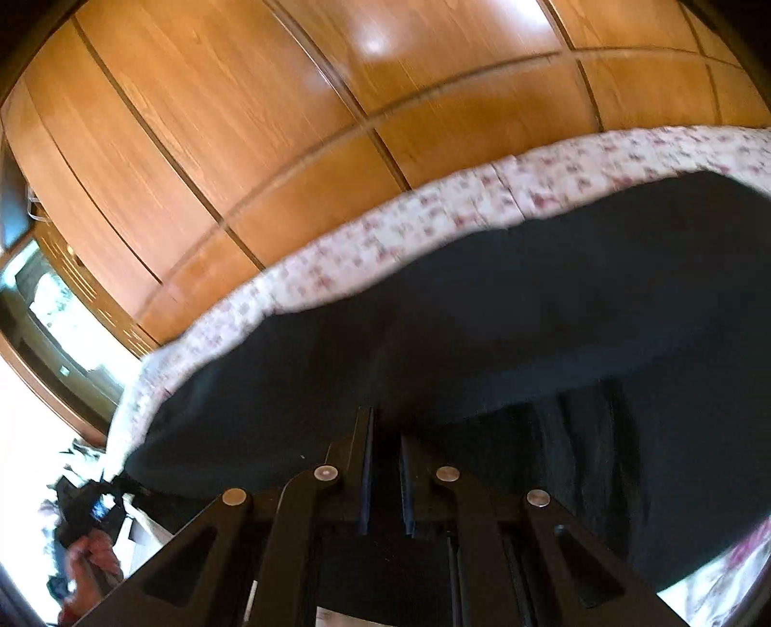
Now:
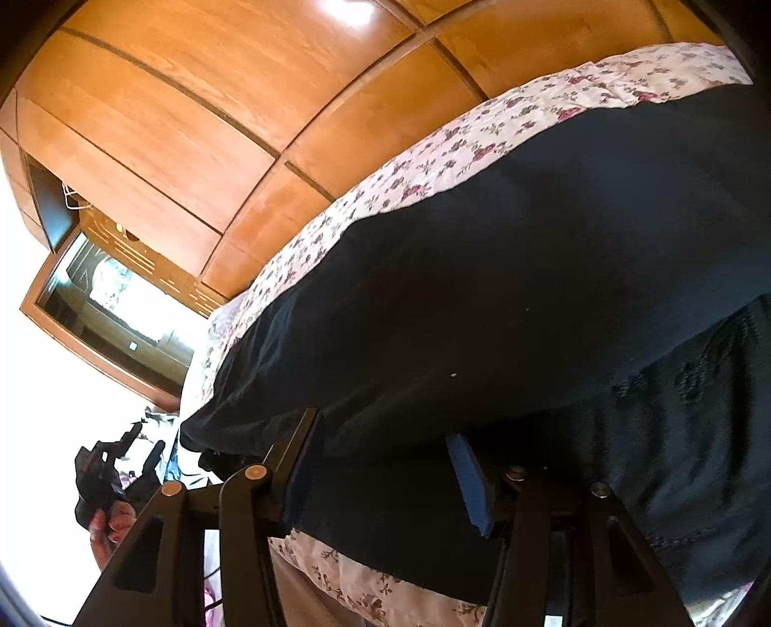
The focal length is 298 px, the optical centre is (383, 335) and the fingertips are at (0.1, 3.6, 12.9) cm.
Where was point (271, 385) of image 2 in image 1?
[191, 437]
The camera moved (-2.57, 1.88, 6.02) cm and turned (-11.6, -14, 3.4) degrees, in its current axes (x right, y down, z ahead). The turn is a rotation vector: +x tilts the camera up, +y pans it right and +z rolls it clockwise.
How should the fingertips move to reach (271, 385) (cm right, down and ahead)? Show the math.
Same point in image 1: (191, 437)
Lens distortion: too large to triangulate
Depth by eye ≈ 21.7 cm
Right of the camera ≈ -8.7 cm
Down from the camera ≈ 3.9 cm
From the fingertips = (right, down, depth) − fingertips = (-8.7, 3.9, 21.7) − (0.1, 3.6, 12.9) = (-8.8, 0.3, 8.8) cm
If I closed now, would that point be between the fingertips? no
